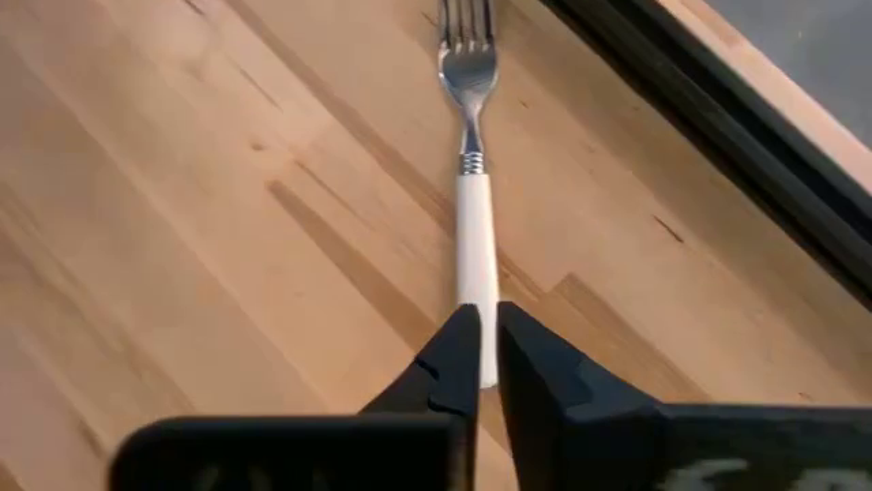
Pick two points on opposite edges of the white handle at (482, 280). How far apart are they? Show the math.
Real size: about 1.6 cm
Opposite edges: (457, 282), (497, 280)
Size in the image = sqrt((497 - 457)^2 + (282 - 280)^2) = 40 px
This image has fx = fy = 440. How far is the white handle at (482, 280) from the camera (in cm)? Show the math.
Depth = focal length * real size / size in the image = 440 * 1.6 / 40 = 17.6 cm
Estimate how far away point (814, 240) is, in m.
0.168
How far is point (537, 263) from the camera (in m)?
0.182
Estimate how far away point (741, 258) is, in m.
0.174
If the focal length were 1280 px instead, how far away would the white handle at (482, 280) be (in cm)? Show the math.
Depth = focal length * real size / size in the image = 1280 * 1.6 / 40 = 51.2 cm
